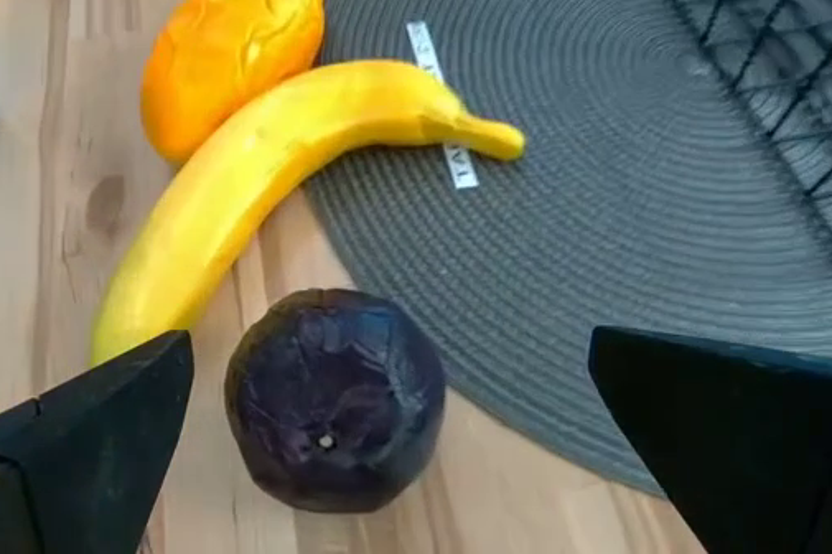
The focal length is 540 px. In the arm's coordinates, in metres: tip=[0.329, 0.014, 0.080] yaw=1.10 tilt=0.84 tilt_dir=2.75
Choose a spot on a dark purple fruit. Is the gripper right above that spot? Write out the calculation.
Dark purple fruit: at (335, 398)
Spot straight below the gripper: (397, 391)
Offset right in the picture: about -0.016 m
Offset up in the picture: about -0.001 m
Picture right, in the arm's axes = (cos(yaw), sin(yaw)) = (cos(1.10), sin(1.10)) = (0.454, 0.891)
Picture up, in the arm's axes = (-sin(yaw), cos(yaw)) = (-0.891, 0.454)
Move = offset right * picture right + offset up * picture up = -0.016 * (0.454, 0.891) + (-0.001) * (-0.891, 0.454) = (-0.006, -0.015) m
New position = tip + move = (0.329, 0.014) + (-0.006, -0.015) = (0.323, -0.001) m
Length of the move = sqrt((-0.006)^2 + (-0.015)^2) = 0.016 m
Lined up (within 0.02 m)? 0.016 < 0.02, so yes
